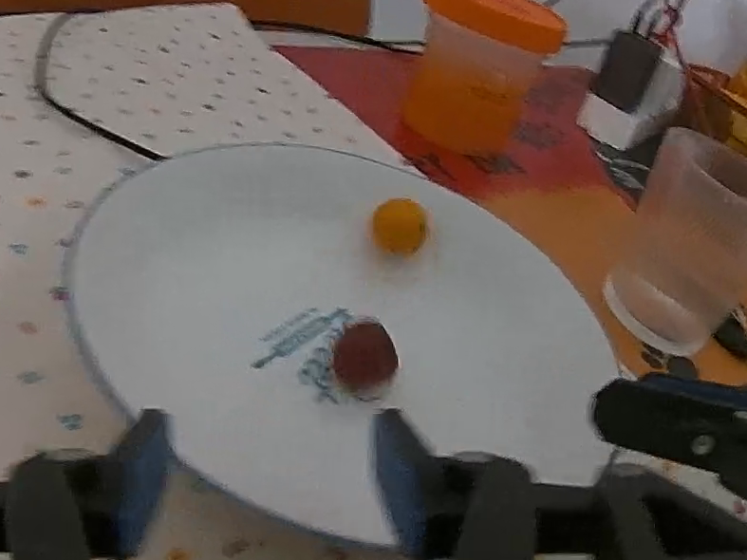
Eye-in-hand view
Q: Suppose both were swapped for identical balls at the same spots. Which ball would appear tinier, the orange-lidded jar near column 481, row 60 or the dark red fruit near column 364, row 355?
A: the orange-lidded jar
Q: Scanning the picture left to right like English text, which would you reach first, the orange-lidded jar near column 481, row 60 or the dark red fruit near column 364, row 355?
A: the dark red fruit
Q: With image rows numbered from the top starting at zero, is the row number of the orange-lidded jar near column 481, row 60 smaller than that of the small orange fruit near column 399, row 225?
A: yes
Q: For someone standing opposite the camera and facing it, is the orange-lidded jar near column 481, row 60 to their left or right of the dark red fruit near column 364, row 355?
A: left
